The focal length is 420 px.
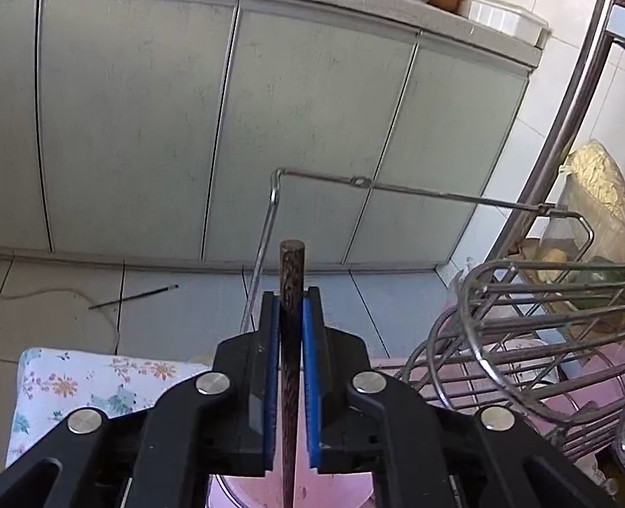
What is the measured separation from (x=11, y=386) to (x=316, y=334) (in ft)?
2.913

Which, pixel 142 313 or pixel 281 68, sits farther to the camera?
pixel 142 313

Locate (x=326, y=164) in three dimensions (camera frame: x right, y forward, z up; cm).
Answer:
(3.3, 94.9, 20.6)

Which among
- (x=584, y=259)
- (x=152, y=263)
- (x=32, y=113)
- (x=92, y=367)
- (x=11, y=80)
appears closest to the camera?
(x=92, y=367)

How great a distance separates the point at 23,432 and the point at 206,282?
0.850 metres

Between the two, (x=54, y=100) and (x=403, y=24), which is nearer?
(x=54, y=100)

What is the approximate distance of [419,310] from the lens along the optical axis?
1.216 metres

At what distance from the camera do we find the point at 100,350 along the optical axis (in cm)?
82.7

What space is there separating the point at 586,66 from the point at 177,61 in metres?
0.695

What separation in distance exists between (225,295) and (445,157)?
0.674m

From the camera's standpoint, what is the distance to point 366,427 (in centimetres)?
7.7

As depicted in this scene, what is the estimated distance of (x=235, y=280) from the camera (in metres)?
1.108

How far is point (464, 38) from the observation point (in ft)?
2.663

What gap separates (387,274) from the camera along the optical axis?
1.297 metres

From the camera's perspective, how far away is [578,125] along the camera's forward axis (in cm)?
45.1

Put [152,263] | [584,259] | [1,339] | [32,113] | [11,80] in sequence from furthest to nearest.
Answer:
[152,263], [1,339], [32,113], [11,80], [584,259]

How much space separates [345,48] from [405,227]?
55.0cm

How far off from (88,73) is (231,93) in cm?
29.5

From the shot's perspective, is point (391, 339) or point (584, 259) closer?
point (584, 259)

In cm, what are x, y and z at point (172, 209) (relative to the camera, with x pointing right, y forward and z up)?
(-32.4, 92.3, 9.9)

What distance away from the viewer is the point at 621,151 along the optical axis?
2.307 feet

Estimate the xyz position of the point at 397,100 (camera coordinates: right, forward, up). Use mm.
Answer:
(197, 884, 342)

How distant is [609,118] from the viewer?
723mm
